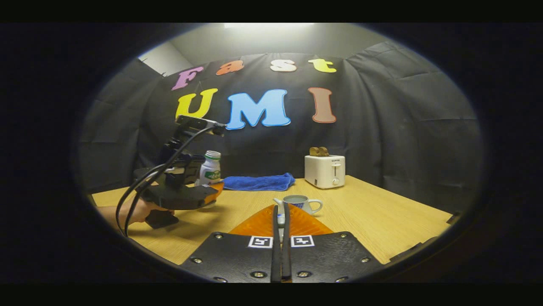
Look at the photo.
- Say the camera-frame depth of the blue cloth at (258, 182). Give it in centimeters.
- The blue cloth at (258, 182) sits about 59.5 centimeters away.
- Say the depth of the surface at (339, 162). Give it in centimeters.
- The surface at (339, 162) sits about 49.7 centimeters away.
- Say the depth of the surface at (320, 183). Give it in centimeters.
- The surface at (320, 183) sits about 52.2 centimeters away.
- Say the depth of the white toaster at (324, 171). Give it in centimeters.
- The white toaster at (324, 171) sits about 50.6 centimeters away.
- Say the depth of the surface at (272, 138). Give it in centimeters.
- The surface at (272, 138) sits about 75.4 centimeters away.
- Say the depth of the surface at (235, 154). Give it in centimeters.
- The surface at (235, 154) sits about 77.4 centimeters away.
